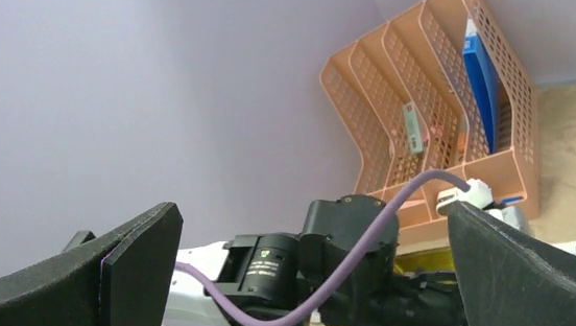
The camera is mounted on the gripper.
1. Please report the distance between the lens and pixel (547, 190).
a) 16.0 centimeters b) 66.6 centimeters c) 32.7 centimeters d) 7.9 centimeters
b) 66.6 centimeters
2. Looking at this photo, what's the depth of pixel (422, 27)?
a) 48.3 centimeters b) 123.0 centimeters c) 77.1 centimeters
c) 77.1 centimeters
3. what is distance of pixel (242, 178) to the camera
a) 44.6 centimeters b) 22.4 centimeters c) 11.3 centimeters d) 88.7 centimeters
d) 88.7 centimeters
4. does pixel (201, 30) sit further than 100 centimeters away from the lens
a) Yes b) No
b) No
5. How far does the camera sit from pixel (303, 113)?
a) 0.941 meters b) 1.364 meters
a) 0.941 meters
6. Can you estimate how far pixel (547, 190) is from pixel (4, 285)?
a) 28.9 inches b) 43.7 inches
a) 28.9 inches
